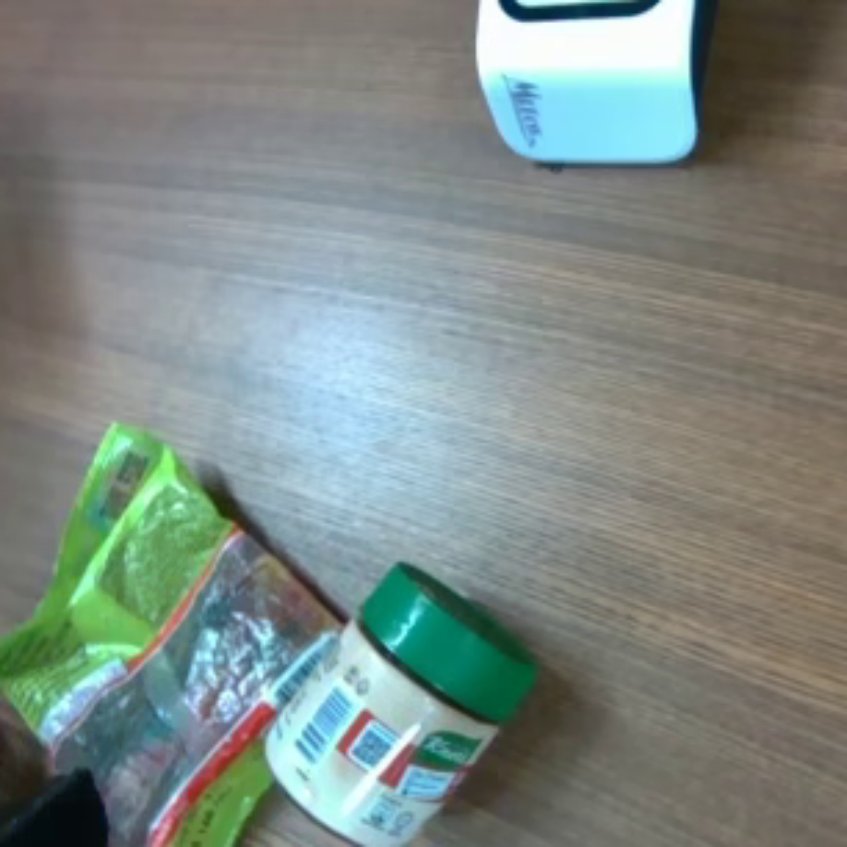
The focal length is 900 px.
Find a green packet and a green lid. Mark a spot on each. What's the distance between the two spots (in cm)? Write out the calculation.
Green packet: pixel (159, 660), depth ~ 38.1 cm
Green lid: pixel (441, 635), depth ~ 29.7 cm
Difference across the image ~ 13.1 cm
Depth difference = 38.1 - 29.7 = 8.4 cm
Straight-line distance = sqrt(difference across the image**2 + depth difference**2) = sqrt(13.1**2 + 8.4**2) = 15.6 cm
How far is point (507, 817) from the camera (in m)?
0.34
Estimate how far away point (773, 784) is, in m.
0.31
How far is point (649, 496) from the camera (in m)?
0.35
